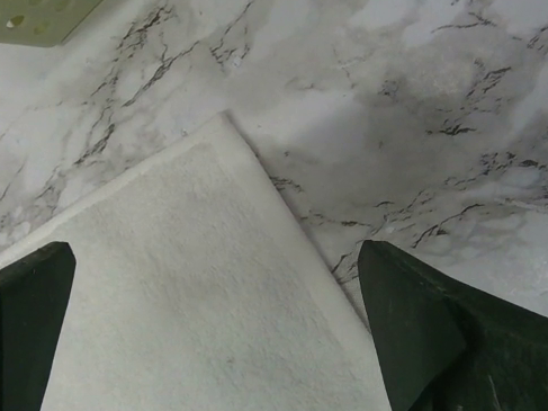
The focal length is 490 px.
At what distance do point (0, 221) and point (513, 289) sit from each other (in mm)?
251

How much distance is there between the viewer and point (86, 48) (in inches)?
8.90

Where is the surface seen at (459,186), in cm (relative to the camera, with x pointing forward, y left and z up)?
(19.5, -7.2, 0.8)

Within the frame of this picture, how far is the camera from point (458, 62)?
7.37 inches

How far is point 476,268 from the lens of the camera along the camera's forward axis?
0.651 ft

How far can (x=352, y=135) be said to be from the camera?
0.202 metres

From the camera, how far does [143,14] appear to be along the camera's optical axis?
216 mm

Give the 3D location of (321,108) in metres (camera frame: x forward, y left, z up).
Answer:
(0.203, -0.019, 0.040)

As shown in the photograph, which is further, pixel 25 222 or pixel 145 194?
pixel 25 222

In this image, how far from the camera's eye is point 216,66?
211 millimetres

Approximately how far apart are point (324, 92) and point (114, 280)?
0.455 feet

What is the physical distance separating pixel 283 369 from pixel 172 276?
6.8 centimetres

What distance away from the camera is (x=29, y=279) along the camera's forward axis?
114 mm

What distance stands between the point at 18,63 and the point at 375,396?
234 millimetres

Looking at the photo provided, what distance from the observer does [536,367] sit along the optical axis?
0.224ft

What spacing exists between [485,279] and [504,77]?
0.255 feet

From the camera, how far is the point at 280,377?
0.228m

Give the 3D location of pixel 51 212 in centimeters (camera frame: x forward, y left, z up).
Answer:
(24.7, 11.6, -0.4)

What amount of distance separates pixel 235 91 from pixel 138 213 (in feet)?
0.248

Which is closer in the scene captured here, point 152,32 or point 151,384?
point 152,32

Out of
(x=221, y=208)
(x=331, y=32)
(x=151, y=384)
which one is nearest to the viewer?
(x=331, y=32)

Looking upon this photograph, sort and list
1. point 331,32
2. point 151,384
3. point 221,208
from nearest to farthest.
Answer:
1. point 331,32
2. point 221,208
3. point 151,384
